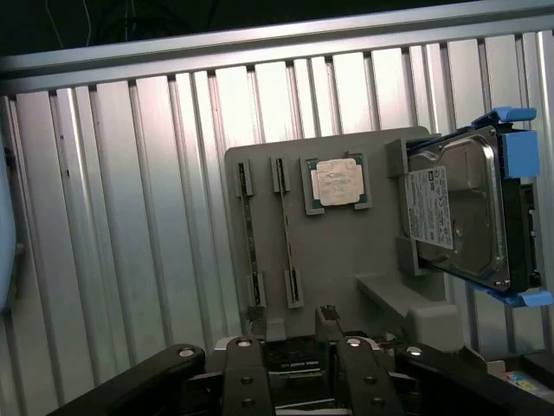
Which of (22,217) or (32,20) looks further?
(32,20)

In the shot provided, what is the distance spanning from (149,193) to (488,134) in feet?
0.969

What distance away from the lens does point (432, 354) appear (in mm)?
99

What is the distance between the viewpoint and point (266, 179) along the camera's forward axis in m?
0.339

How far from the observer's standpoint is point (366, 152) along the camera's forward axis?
34.1cm

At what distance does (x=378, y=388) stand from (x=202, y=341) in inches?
11.98

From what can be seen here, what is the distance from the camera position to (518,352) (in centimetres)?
35.7

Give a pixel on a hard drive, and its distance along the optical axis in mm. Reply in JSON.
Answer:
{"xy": [459, 217], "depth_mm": 236}

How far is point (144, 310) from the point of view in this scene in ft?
1.143

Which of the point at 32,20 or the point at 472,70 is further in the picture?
the point at 32,20

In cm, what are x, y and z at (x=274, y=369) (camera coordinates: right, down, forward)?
(-0.1, 12.8, 27.7)

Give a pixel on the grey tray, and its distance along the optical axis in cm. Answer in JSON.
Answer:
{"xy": [346, 261], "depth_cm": 34.3}

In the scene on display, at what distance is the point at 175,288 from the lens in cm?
34.8

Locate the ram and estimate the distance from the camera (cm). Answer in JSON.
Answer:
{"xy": [249, 235], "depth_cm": 32.9}

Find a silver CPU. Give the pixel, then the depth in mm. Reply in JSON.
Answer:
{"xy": [339, 182], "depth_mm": 327}

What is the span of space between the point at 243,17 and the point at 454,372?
120.3 centimetres

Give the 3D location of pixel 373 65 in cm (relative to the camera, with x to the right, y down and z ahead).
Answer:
(10.0, -15.0, 34.6)

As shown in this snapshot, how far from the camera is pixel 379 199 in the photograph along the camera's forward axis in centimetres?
34.2

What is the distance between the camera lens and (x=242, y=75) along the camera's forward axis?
1.130ft

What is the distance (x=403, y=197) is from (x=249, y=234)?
0.152 meters
